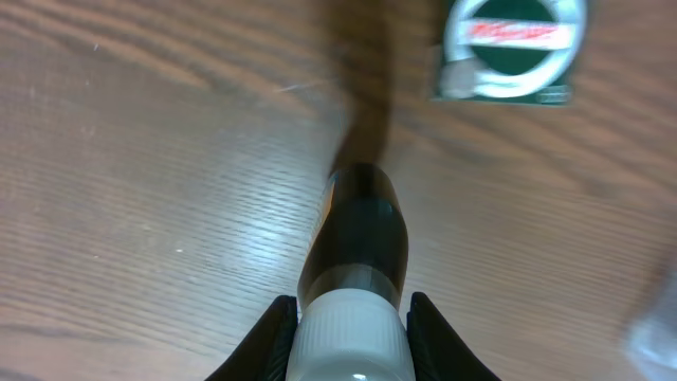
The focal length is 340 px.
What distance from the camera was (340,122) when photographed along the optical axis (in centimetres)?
19.2

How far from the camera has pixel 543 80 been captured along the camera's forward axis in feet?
0.53

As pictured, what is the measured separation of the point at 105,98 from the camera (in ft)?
0.62

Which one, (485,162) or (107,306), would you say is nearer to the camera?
(485,162)

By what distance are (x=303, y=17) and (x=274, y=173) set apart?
3.34 inches

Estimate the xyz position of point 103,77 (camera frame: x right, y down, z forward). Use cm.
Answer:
(-12.9, -6.1, 18.4)

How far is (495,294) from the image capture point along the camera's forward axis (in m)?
0.23

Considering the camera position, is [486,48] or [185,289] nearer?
[486,48]

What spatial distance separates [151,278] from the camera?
0.731ft

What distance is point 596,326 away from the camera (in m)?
0.23

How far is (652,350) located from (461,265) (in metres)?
0.16

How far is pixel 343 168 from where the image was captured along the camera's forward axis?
0.20m

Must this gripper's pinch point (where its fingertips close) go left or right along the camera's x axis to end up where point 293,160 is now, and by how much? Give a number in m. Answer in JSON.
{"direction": "left", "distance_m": 0.027}

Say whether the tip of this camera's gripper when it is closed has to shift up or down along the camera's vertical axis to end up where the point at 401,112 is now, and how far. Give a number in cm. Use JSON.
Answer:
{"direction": "up", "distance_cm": 7.7}

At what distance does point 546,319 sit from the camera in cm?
23.2

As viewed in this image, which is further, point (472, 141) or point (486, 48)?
point (472, 141)

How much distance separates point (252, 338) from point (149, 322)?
20.8cm

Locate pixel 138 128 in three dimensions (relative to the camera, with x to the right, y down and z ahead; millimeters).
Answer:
(-115, -35, 193)

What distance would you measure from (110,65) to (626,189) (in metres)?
0.30

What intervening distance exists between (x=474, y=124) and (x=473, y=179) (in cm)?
3.2

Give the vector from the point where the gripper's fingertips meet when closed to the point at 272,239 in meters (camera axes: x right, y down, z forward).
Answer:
(-0.042, -0.003, 0.119)

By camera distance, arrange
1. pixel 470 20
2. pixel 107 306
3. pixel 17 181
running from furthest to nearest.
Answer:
pixel 107 306 > pixel 17 181 > pixel 470 20

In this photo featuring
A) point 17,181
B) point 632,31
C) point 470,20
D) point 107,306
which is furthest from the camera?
point 107,306

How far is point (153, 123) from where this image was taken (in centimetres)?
19.2

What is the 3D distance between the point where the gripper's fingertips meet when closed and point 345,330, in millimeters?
23

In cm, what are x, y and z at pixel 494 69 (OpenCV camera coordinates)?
(7.1, -5.6, 15.8)
